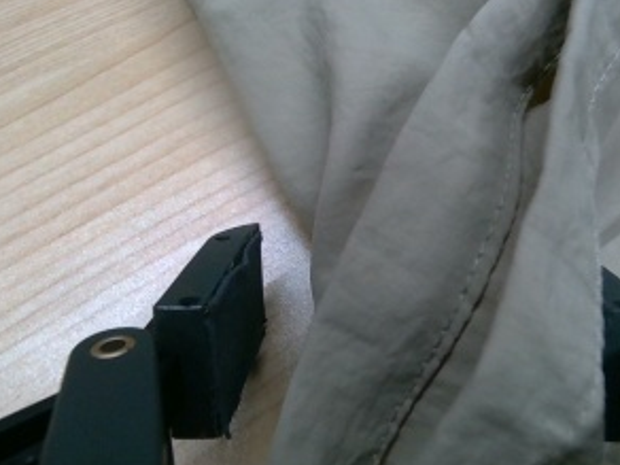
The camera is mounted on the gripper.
deeper object, the spot at pixel column 90, row 107 vs the spot at pixel column 198, row 266: the spot at pixel column 90, row 107
the spot at pixel column 35, row 432 distance from lens: 7 centimeters
depth of the spot at pixel column 304, row 221: 10 centimeters
depth to the spot at pixel column 28, row 451: 7 centimeters
